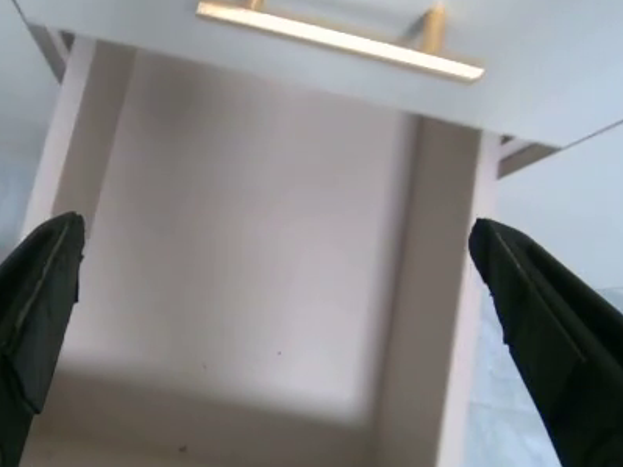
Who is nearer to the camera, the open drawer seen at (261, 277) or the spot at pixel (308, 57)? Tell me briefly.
That's the spot at pixel (308, 57).
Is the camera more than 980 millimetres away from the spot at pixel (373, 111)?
No.
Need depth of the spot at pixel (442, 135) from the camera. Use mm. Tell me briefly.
Close to 522 millimetres.
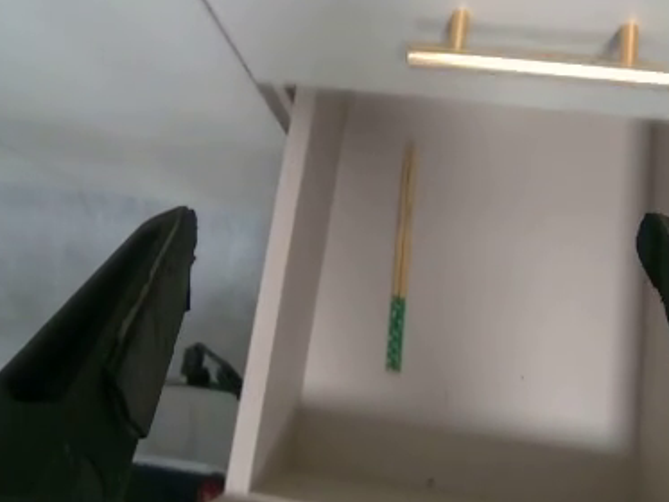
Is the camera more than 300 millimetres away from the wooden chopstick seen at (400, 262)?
Yes.
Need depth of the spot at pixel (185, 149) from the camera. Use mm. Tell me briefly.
Close to 641 millimetres.
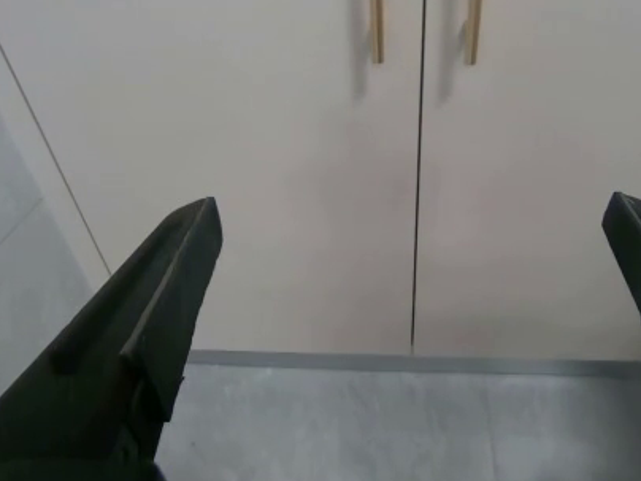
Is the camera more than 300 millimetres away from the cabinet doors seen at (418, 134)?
Yes.
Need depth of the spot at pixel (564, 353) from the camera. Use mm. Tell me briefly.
Close to 722 millimetres.
